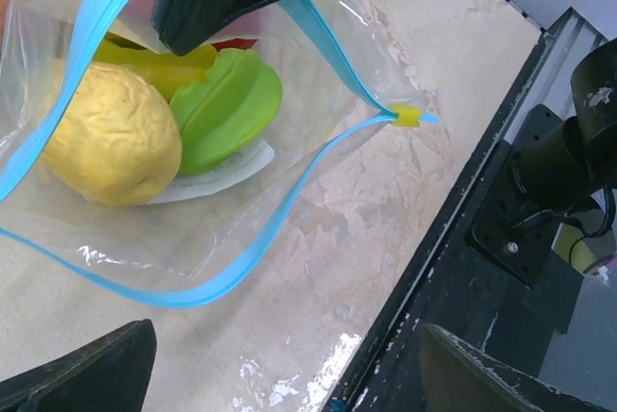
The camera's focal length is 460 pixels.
Query: Regarding the picture, is the yellow fruit @ <112, 153> down or up from the bag @ <168, 250>?
Result: Up
Query: From the yellow fruit @ <112, 153>, is the gripper toward the left or right edge of the image?
Result: Right
Query: What lateral direction in this image must the bag @ <168, 250> travel to become aligned with the gripper?
Result: Right
